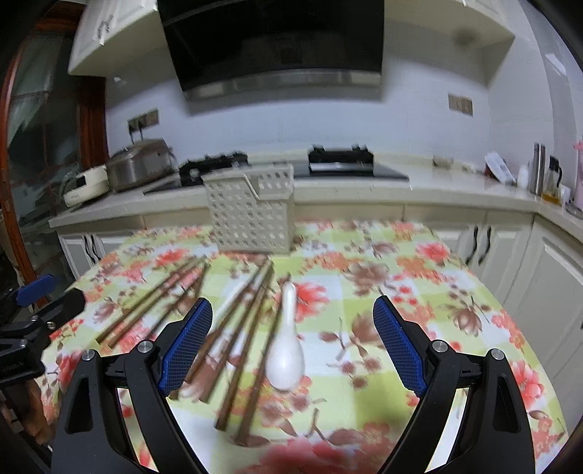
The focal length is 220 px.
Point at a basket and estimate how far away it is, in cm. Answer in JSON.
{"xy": [250, 201], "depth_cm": 36.3}
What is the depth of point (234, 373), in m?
0.186
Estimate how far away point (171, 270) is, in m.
0.369
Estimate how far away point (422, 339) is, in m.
0.074
